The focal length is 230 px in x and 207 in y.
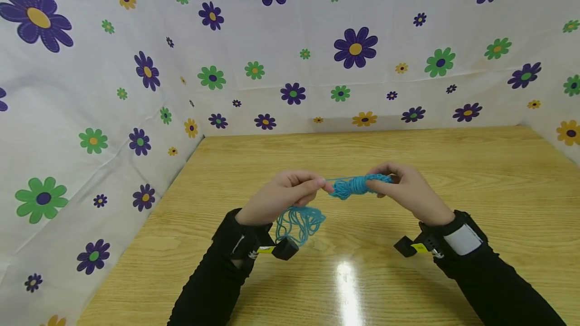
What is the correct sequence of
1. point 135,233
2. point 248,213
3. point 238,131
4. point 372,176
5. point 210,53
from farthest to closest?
1. point 238,131
2. point 210,53
3. point 135,233
4. point 372,176
5. point 248,213

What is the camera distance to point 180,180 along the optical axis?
0.646 meters

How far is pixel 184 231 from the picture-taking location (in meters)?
0.504

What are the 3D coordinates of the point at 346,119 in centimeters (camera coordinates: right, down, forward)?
(14.1, -14.2, 68.7)

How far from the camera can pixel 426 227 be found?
1.099ft

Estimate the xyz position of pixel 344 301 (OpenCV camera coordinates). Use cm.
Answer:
(7.2, 24.6, 37.1)

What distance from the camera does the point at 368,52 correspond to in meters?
0.541

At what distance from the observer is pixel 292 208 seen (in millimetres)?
346

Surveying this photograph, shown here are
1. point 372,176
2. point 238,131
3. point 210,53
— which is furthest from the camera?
point 238,131

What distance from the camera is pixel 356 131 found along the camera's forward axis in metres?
0.720

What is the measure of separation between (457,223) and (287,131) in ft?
1.820

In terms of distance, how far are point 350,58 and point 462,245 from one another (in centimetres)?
48.1

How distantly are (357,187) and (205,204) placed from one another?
37.8cm

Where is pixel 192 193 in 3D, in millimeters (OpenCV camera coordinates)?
(-276, 89, 597)

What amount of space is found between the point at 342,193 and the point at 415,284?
8.02 inches

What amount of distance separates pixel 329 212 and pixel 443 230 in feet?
0.804

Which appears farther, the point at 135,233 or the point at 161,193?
the point at 161,193

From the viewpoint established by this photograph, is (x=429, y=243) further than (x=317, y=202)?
No

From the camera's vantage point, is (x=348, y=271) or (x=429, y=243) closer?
(x=429, y=243)

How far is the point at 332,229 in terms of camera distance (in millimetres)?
476

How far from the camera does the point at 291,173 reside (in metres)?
0.315

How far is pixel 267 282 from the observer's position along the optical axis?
0.407 metres

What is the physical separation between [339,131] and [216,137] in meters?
0.421
